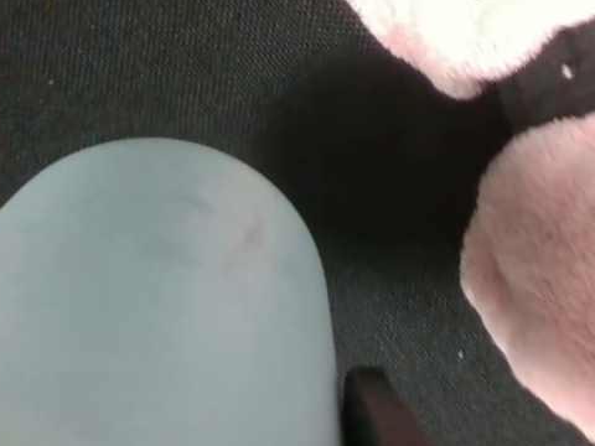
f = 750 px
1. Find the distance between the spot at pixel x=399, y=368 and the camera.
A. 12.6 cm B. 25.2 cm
B. 25.2 cm
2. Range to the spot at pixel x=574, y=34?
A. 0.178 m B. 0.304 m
A. 0.178 m
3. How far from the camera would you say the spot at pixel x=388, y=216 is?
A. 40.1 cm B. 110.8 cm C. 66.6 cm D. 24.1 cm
D. 24.1 cm
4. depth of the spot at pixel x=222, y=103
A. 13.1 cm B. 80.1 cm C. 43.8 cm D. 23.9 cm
D. 23.9 cm
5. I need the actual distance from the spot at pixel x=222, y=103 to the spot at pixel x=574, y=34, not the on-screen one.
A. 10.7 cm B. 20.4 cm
A. 10.7 cm
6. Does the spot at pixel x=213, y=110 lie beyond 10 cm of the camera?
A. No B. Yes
B. Yes
